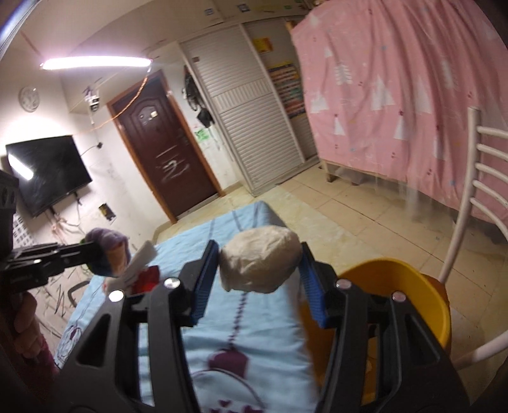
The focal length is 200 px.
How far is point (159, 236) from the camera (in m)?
2.51
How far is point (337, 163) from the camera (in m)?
1.54
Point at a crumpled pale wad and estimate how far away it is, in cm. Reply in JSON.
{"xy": [260, 259], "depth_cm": 9.5}
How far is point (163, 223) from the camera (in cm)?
265.7
